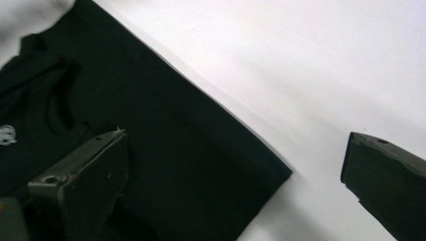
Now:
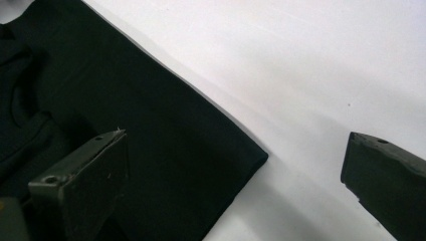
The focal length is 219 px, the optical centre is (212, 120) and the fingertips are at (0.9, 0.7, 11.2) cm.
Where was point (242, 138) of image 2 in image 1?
[268, 155]
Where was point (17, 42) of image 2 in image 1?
[51, 53]
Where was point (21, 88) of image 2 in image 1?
[56, 97]
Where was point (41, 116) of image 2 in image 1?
[82, 126]
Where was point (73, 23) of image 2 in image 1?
[104, 37]
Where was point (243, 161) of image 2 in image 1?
[268, 175]
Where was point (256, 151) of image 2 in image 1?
[281, 167]
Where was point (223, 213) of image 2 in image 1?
[248, 224]
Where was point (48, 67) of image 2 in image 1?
[80, 78]
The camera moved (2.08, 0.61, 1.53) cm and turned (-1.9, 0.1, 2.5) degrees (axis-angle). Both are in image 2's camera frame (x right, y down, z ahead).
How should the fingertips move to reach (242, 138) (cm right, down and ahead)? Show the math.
Match in image 1: (268, 155)
Lens distortion: small
Without the rotation = (268, 155) rotated by (1.9, -0.1, -2.5) degrees = (269, 145)
Shift in x = 269 − 242 = 27 px
Pixels from centre = 269 − 212 = 57 px
Depth = (focal length × move right − pixels from centre × move ahead) ÷ shift = (219 × 2.08 − 57 × 1.53) ÷ 27 = (455.52 − 87.21) ÷ 27 = 368.31 ÷ 27 = 13.6 cm
Right of the camera = (x − centre x) × depth ÷ focal length = (242 − 212) × 13.6 ÷ 219 = 1.9 cm
Down from the camera = (y − centre y) × depth ÷ focal length = (138 − 120) × 13.6 ÷ 219 = 1.1 cm
From the fingertips = (right, down, depth) − fingertips = (1.9, 1.1, 13.6) − (0.9, 0.7, 11.2) = (1.0, 0.4, 2.4) cm
Between the fingers? no
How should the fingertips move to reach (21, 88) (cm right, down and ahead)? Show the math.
Match in image 1: (56, 97)
Lens distortion: small
Without the rotation = (56, 97) rotated by (1.9, -0.1, -2.5) degrees = (54, 96)
Shift in x = 54 − 21 = 33 px
Pixels from centre = 54 − 212 = -158 px
Depth = (focal length × move right − pixels from centre × move ahead) ÷ shift = (219 × 2.08 − (-158) × 1.53) ÷ 33 = (455.52 − (-241.74)) ÷ 33 = 697.26 ÷ 33 = 21.1 cm
Right of the camera ≈ -18.6 cm
Down from the camera ≈ -3.1 cm
From the fingertips = (right, down, depth) − fingertips = (-18.6, -3.1, 21.1) − (0.9, 0.7, 11.2) = (-19.5, -3.8, 9.9) cm
Between the fingers? no
